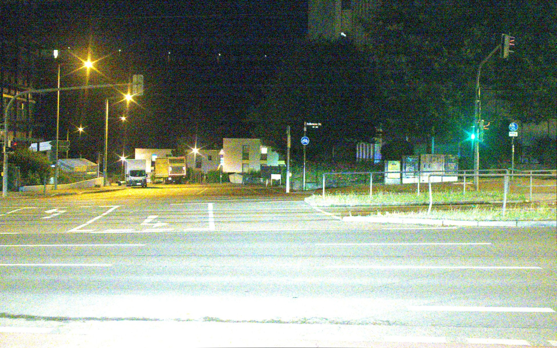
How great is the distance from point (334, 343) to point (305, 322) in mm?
1187

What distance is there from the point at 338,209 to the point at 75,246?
39.1 ft

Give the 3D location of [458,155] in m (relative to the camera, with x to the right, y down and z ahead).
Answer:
(9.09, -0.75, 49.70)

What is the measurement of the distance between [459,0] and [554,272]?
48499 millimetres

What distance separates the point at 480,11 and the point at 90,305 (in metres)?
41.9

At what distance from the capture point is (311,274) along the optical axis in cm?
1321

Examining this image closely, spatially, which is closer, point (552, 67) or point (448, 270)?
point (448, 270)

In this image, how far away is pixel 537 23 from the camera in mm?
50442

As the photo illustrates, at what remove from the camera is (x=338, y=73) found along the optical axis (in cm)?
5580

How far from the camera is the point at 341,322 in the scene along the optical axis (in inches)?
382

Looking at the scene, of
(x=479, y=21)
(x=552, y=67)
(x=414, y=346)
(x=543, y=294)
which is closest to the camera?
(x=414, y=346)

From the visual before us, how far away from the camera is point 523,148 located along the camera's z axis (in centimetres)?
4892

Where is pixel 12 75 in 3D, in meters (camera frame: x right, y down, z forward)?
(-18.01, -6.43, 67.69)

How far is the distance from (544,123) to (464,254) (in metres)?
45.5

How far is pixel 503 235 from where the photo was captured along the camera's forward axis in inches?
735

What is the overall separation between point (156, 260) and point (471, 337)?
6.91 metres

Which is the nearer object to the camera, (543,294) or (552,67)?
(543,294)

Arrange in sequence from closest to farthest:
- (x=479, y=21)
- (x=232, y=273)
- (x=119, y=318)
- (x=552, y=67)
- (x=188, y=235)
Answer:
1. (x=119, y=318)
2. (x=232, y=273)
3. (x=188, y=235)
4. (x=552, y=67)
5. (x=479, y=21)

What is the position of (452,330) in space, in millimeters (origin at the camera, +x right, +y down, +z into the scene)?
(1641, 1486, 9283)

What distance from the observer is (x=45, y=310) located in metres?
10.1

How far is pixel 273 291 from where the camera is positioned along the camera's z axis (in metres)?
11.7

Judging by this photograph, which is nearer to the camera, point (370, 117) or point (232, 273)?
point (232, 273)

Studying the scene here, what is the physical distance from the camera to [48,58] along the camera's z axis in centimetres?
7846
